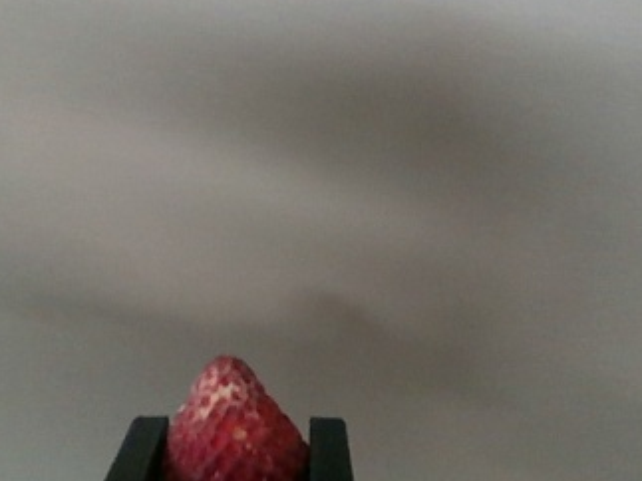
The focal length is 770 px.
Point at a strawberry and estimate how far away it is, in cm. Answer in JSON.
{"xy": [235, 456], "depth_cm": 13.6}
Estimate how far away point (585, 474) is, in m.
0.223
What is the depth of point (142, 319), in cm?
22.9
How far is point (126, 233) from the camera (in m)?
0.222
